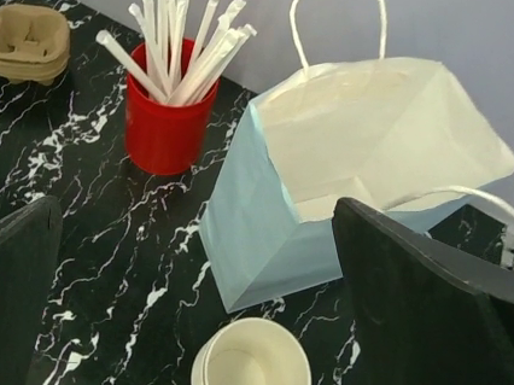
lateral gap to the red cup ... Left by 3.9 cm
range to the red cup ... 55.7 cm
